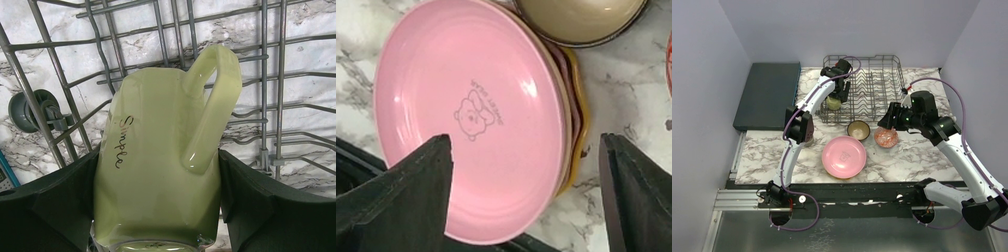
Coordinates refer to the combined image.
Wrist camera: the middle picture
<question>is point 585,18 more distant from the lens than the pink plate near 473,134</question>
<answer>No.</answer>
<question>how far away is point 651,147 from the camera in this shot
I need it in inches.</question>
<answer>14 in.</answer>
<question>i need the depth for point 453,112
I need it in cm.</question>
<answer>41 cm.</answer>
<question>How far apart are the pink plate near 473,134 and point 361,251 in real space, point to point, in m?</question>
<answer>0.32 m.</answer>
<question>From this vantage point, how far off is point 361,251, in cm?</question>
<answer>8 cm.</answer>
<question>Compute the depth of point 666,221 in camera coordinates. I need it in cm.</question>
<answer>8 cm.</answer>
